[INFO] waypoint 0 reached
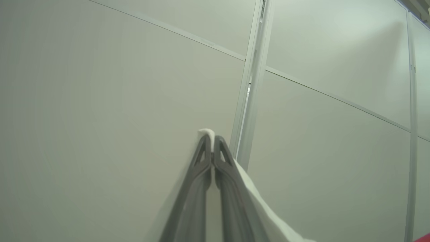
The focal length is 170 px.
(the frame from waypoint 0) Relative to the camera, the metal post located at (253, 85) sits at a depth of 475 mm.
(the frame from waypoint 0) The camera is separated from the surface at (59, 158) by 325 mm.
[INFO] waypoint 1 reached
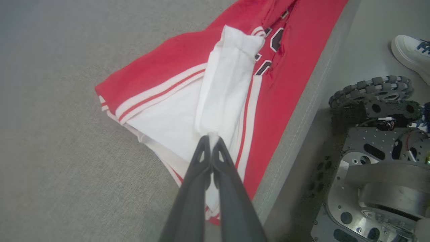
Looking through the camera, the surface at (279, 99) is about 207 mm away.
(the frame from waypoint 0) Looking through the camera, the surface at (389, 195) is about 653 mm away.
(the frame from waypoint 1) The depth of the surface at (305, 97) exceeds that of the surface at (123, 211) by 51 mm.
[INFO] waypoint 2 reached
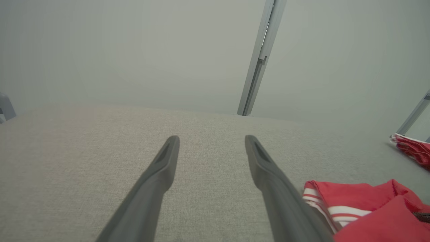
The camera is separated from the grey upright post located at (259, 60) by 659 mm.
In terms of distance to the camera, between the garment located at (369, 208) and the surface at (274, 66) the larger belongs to the surface at (274, 66).
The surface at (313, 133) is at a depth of 414 mm.
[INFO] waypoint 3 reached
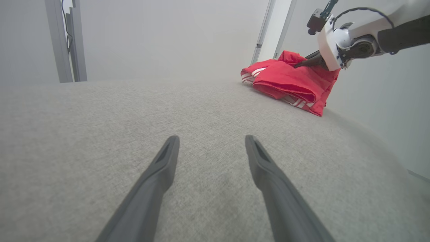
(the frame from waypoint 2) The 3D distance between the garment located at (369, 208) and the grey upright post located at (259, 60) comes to 576 mm.
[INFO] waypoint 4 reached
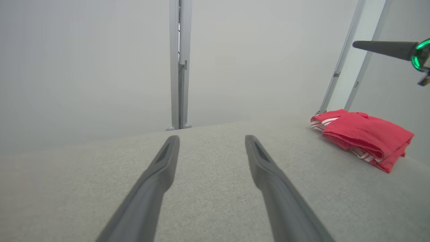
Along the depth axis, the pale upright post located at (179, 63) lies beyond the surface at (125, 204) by 541 mm.
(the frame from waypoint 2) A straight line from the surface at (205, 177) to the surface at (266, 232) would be 96 mm long.
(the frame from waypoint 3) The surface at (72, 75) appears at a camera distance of 450 mm.
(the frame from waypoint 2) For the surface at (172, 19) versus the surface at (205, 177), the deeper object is the surface at (172, 19).
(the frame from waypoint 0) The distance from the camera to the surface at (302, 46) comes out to 540 mm.
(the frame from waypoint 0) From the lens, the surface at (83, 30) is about 342 mm away.
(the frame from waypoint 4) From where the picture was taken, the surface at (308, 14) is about 742 mm away.
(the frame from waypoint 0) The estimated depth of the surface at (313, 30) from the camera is 568 mm.
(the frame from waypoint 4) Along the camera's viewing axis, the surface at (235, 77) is 720 mm out.
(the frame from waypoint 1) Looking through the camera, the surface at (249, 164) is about 182 mm away.
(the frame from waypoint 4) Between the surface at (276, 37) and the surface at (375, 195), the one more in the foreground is the surface at (375, 195).
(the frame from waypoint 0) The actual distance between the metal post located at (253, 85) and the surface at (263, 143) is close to 171 mm.
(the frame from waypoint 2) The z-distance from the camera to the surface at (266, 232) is 177 mm.
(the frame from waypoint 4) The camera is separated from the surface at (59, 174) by 234 mm.
